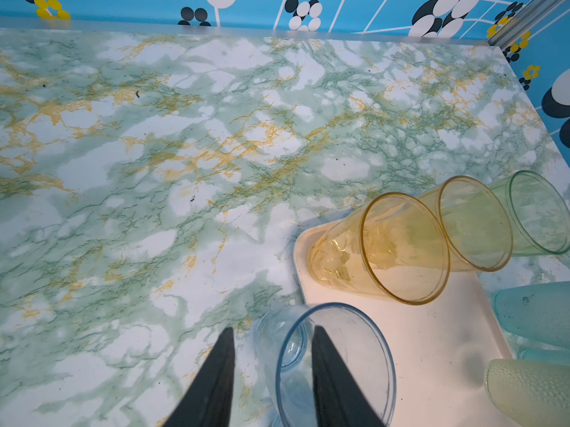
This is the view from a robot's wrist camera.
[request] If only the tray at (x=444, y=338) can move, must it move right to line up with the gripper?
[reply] No.
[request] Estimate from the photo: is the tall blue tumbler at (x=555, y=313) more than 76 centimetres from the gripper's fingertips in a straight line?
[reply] No.
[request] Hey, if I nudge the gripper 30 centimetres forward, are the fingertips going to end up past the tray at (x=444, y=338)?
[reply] Yes.
